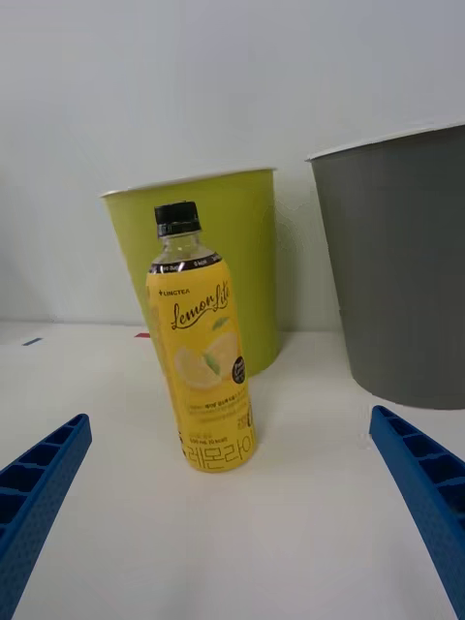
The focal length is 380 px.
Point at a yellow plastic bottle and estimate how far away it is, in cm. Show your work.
Position in the image: (201, 346)
Opposite edges: (174, 204), (222, 471)
Apparent size = √((222 − 174)² + (471 − 204)²) = 271 px
Physical size ≈ 20.4 cm
Distance = focal length × physical size / apparent size = 380 × 20.4 / 271 = 28.6 cm
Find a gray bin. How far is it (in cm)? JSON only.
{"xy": [407, 280], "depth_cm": 30.4}
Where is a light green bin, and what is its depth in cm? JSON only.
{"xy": [209, 232], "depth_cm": 37.6}
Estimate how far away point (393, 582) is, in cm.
20.0
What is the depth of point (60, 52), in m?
0.572
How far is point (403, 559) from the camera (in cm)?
21.1
